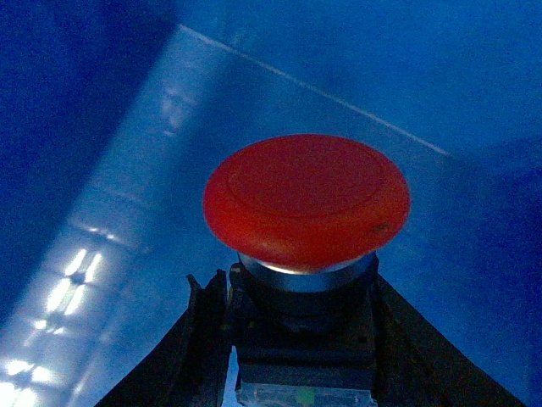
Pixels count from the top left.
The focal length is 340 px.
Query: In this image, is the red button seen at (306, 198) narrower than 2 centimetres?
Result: No
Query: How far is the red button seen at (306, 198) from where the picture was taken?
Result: 6.5 centimetres from the camera.
